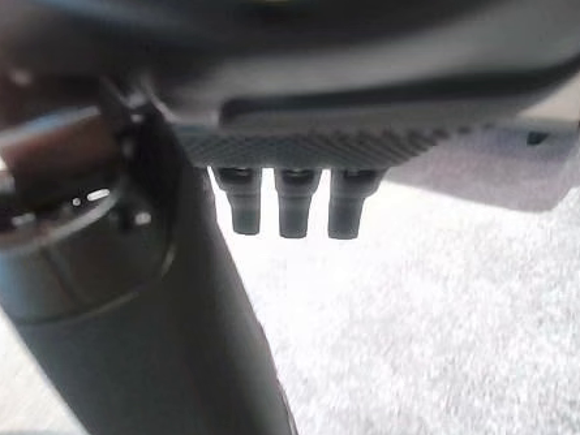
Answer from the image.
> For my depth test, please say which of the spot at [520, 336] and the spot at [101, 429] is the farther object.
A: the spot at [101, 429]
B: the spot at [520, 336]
B
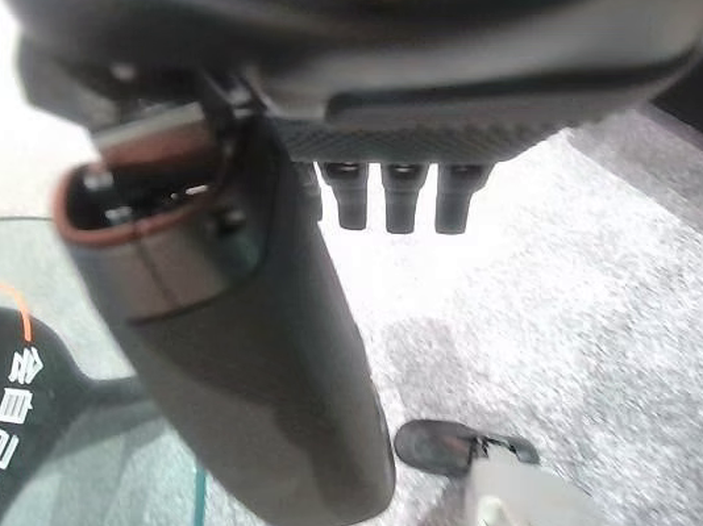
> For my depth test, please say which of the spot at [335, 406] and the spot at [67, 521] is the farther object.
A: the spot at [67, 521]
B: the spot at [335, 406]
A
